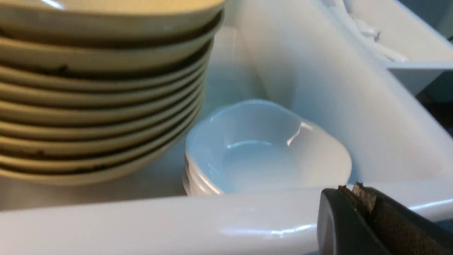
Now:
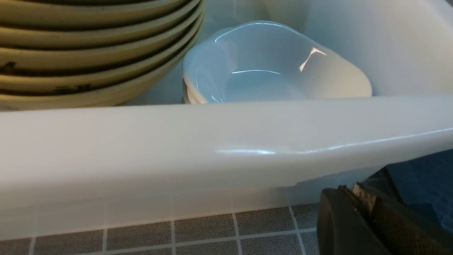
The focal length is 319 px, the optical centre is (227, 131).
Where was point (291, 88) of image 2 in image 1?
[281, 159]
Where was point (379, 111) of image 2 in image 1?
hidden
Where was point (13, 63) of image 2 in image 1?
[42, 151]
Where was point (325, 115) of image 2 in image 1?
[299, 206]
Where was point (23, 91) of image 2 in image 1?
[47, 171]
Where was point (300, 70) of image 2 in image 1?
[288, 144]
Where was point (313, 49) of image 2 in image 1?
[301, 125]
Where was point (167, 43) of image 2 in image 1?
[172, 126]
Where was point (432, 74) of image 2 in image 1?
[401, 155]
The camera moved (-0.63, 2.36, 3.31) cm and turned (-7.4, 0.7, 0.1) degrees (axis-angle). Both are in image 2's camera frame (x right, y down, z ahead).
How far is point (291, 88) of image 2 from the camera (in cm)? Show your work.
Match in image 1: (281, 159)
Lens distortion: small
With the camera's turn undone = (281, 159) rotated by (7.4, -0.7, -0.1) degrees = (277, 118)
Parallax in y = 118 − 88 = 30 px
Pixels from centre = 118 − 131 = -13 px
Depth = (focal length × move down − pixels from centre × move ahead) / parallax = (319 × 2.36 − (-13) × 3.31) / 30 = (752.84 − (-43.03)) / 30 = 795.87 / 30 = 26.5 cm
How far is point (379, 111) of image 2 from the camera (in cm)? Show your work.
Match in image 1: hidden, so can't triangulate
Estimated depth ≈ 14.0 cm
